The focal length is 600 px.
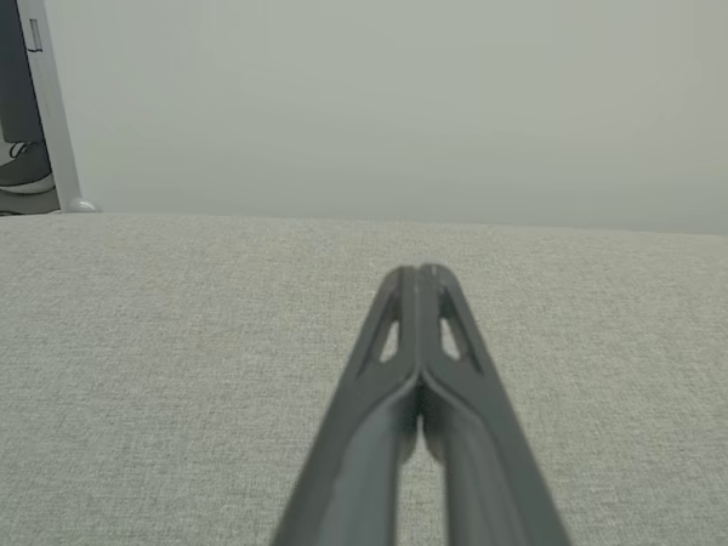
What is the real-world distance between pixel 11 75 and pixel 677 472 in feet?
4.406

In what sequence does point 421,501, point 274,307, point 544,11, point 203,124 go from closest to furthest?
point 421,501, point 274,307, point 544,11, point 203,124

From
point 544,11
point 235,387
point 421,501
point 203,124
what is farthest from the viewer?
point 203,124

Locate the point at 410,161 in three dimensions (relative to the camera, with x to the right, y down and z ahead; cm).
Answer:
(5.6, -13.4, 70.2)

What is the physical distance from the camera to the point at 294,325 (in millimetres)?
349

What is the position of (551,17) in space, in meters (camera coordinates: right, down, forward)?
(0.198, -0.270, 0.603)

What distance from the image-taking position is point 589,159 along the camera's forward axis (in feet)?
2.261

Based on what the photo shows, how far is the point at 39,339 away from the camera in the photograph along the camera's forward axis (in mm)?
337

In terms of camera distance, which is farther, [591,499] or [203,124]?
[203,124]

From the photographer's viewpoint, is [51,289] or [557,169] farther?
[557,169]

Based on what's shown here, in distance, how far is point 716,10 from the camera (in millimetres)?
589

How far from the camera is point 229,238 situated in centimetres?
44.5

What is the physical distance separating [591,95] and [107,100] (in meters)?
0.549

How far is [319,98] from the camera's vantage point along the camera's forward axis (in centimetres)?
66.5

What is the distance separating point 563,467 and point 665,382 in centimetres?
9.2

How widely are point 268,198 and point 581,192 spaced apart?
38.6 cm

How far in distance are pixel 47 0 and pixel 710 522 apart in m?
0.725

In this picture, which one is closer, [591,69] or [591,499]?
[591,499]

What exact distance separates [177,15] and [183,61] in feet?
0.158

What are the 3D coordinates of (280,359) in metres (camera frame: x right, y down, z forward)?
(-0.044, 0.046, 0.323)

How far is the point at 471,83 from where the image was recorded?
646 mm

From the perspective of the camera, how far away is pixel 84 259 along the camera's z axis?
0.414 meters

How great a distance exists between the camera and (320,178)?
2.359 feet
